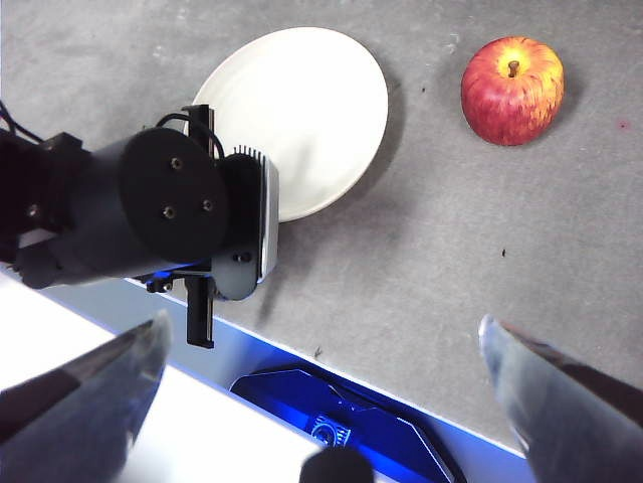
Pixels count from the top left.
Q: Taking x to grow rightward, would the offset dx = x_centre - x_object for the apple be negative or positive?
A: negative
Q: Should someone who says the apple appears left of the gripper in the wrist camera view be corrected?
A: yes
